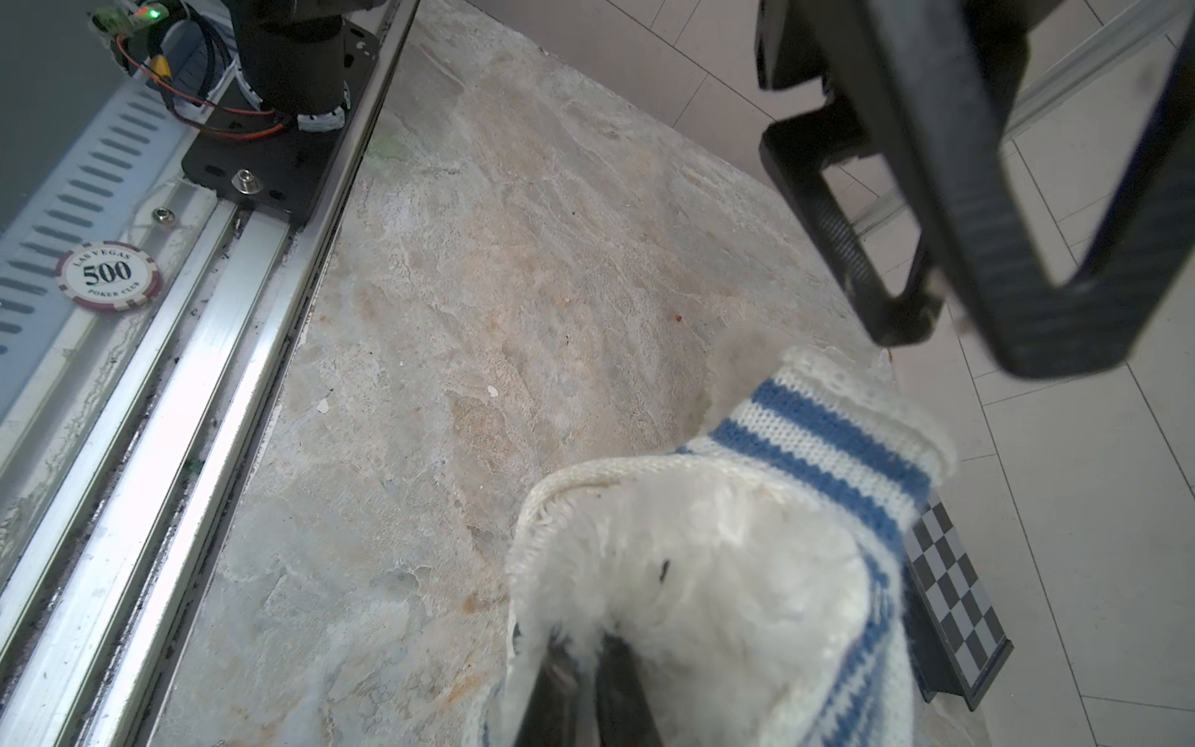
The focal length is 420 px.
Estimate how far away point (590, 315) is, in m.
0.39
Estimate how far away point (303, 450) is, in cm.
25.3
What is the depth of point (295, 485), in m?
0.25
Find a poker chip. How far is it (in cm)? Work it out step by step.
Position in the image: (109, 276)
Endpoints: (109, 241), (109, 310)
Size in pixels = 310 - 241 = 69 px
Real size ≈ 4.0 cm
Depth = focal length · real size / size in pixels = 420 · 4.0 / 69 = 24.3 cm
